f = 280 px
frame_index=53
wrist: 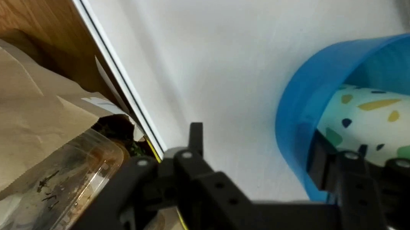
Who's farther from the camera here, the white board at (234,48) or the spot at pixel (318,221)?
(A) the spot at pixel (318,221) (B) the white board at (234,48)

B

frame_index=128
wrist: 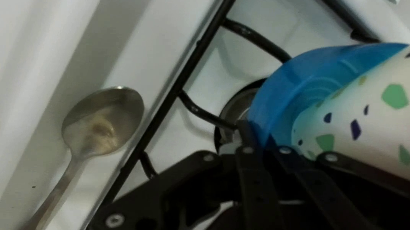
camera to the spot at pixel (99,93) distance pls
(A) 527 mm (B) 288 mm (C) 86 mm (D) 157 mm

D

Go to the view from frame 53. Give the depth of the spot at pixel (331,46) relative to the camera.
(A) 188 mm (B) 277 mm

A

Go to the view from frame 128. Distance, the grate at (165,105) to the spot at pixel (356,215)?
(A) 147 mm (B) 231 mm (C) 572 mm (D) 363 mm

A

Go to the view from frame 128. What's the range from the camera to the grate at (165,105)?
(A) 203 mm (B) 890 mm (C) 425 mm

A

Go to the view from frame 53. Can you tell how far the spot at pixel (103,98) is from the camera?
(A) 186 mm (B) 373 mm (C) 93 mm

B

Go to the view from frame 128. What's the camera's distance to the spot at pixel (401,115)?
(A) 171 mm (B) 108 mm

B

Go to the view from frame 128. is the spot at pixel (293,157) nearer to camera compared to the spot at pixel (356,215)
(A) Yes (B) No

B

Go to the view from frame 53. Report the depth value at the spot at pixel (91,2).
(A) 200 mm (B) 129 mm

B

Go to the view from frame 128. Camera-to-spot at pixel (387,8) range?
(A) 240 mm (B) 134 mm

A

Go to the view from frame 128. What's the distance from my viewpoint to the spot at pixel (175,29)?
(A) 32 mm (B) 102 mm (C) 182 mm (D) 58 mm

C

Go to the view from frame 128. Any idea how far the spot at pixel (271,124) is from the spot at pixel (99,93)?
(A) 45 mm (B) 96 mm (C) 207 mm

B

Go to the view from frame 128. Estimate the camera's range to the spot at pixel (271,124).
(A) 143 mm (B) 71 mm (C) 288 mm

A

